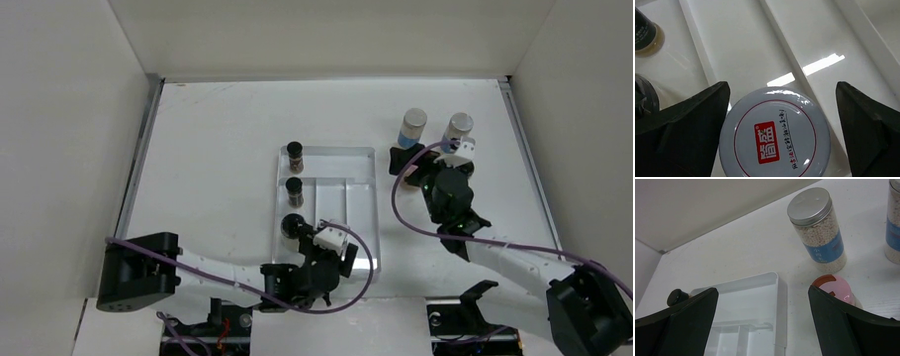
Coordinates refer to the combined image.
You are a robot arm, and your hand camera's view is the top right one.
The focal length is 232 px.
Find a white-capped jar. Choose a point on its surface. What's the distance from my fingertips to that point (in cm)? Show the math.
Where the fingertips would meet: at (781, 87), depth ≈ 14.9 cm
White-capped jar: at (774, 144), depth ≈ 10.8 cm
Ahead = object depth − fingertip depth = 10.8 − 14.9 = -4.1 cm
Right of the fingertips ≈ -0.2 cm
Down from the fingertips ≈ 2.2 cm
Total distance = √(ahead² + right² + down²) = √((-4.1)² + (-0.2)² + 2.2²) = 4.7 cm
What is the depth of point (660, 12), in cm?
26.6
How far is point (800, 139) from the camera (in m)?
0.108
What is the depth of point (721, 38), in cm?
25.5
